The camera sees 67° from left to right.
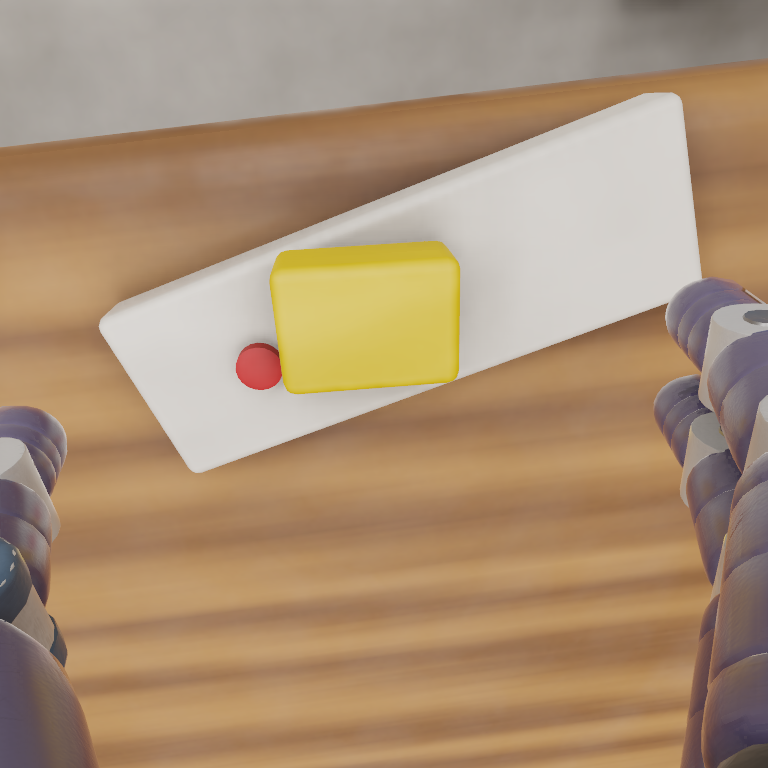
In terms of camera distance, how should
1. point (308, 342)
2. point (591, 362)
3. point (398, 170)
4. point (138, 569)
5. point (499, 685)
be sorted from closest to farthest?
1. point (308, 342)
2. point (398, 170)
3. point (591, 362)
4. point (138, 569)
5. point (499, 685)

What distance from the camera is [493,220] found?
0.608ft

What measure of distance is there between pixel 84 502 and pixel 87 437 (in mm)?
33

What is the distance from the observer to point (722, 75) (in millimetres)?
200

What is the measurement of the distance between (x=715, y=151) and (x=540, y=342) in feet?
0.30

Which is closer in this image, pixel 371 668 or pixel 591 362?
pixel 591 362

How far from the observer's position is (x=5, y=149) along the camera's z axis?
0.20 metres

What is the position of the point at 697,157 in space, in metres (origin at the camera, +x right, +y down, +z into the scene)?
(0.110, -0.080, 0.203)

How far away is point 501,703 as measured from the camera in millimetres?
329

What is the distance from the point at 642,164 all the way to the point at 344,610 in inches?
9.19

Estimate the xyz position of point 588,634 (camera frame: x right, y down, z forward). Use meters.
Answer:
(0.110, 0.134, 0.309)

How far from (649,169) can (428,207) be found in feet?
0.23

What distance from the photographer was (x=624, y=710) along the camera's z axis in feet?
1.12

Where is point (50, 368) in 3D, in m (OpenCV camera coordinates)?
(-0.126, -0.006, 0.219)

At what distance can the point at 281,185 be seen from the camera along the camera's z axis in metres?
0.20

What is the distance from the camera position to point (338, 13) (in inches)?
35.17

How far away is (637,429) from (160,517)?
0.698 ft

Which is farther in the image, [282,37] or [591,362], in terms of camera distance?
[282,37]

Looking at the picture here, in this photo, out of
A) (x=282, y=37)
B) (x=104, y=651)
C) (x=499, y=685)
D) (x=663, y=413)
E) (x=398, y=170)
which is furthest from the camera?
(x=282, y=37)

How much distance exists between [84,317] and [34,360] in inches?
1.08

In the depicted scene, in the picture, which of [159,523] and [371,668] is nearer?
[159,523]

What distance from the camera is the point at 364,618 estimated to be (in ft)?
0.95

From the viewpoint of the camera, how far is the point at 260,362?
195 millimetres
